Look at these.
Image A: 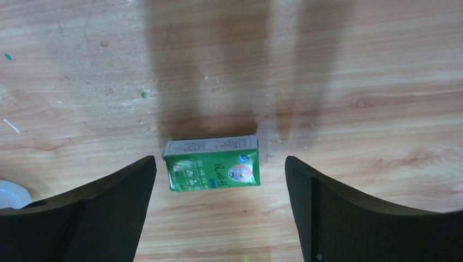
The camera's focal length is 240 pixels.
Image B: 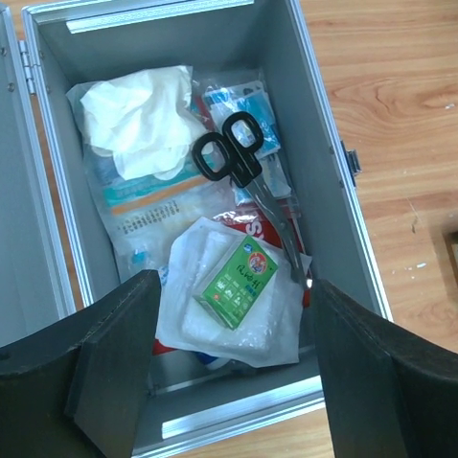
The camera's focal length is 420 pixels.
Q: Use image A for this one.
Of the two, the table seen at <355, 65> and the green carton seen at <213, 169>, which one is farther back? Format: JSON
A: {"answer": "green carton"}
